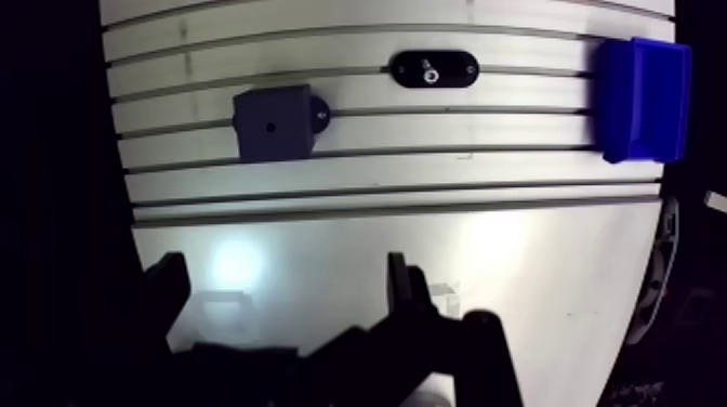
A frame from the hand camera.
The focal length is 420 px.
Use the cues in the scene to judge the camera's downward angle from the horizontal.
71°.
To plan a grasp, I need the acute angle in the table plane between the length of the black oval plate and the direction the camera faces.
90°.
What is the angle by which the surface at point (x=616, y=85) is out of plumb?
2°.
